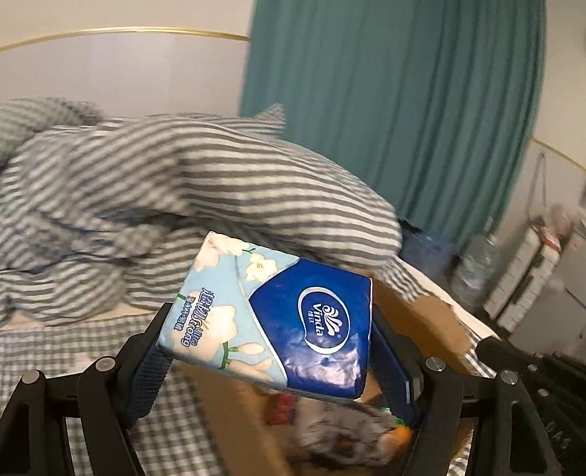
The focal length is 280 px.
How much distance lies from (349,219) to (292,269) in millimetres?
310

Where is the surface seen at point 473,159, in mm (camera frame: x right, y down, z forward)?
(1397, -589, 1790)

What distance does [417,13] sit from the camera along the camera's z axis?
4.804 ft

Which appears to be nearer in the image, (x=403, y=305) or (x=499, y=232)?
(x=403, y=305)

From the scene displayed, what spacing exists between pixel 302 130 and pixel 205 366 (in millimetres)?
1647

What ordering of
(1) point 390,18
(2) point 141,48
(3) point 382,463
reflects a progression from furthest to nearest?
1. (1) point 390,18
2. (2) point 141,48
3. (3) point 382,463

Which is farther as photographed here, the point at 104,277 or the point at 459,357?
the point at 104,277

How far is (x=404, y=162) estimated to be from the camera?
7.309ft

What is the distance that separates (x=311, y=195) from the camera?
0.39 metres

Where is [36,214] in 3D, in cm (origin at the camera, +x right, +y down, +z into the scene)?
(-36.2, -3.3, 27.9)

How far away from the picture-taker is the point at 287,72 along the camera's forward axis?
4.324ft

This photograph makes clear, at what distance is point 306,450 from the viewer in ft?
0.88

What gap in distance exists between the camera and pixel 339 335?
3.70 inches

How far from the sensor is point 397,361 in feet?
0.26

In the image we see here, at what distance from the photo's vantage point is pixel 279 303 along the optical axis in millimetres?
97

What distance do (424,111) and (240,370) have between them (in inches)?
98.43

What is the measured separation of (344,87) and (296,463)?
1811 millimetres

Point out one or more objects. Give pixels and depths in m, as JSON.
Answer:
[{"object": "blue floral tissue pack", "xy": [275, 319], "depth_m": 0.093}, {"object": "brown cardboard box", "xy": [426, 323], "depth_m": 0.334}, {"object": "checked duvet", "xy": [105, 195], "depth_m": 0.329}]
